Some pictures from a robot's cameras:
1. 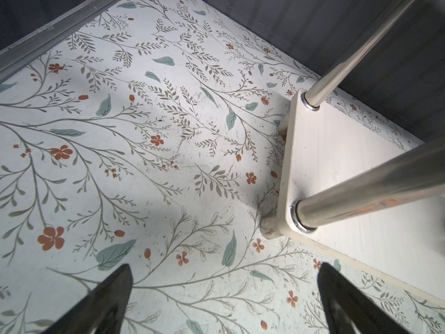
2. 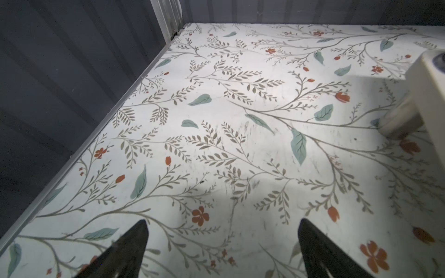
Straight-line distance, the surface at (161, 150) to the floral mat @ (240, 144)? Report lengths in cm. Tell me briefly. Close to 8.7 cm.
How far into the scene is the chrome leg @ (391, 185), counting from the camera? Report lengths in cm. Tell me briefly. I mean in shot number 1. Estimated at 10.2 cm.
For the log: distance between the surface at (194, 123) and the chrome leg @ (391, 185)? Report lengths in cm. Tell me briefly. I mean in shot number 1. Estimated: 21.2 cm.
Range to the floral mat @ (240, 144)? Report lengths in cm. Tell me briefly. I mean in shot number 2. The depth is 16.7 cm.
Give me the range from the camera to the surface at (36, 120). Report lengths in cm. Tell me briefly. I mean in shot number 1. Its depth is about 19.0 cm.
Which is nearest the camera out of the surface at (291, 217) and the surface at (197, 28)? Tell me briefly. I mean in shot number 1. The nearer one is the surface at (291, 217).
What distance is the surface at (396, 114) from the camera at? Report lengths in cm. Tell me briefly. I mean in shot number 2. 13.9 cm from the camera.
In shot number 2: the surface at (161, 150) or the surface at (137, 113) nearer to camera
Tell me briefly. It's the surface at (161, 150).
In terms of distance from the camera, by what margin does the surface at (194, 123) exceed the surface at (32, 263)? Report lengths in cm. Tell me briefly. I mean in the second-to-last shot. The gap is 10.9 cm.
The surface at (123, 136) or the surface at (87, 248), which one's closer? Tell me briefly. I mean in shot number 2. The surface at (87, 248), by the look of it.
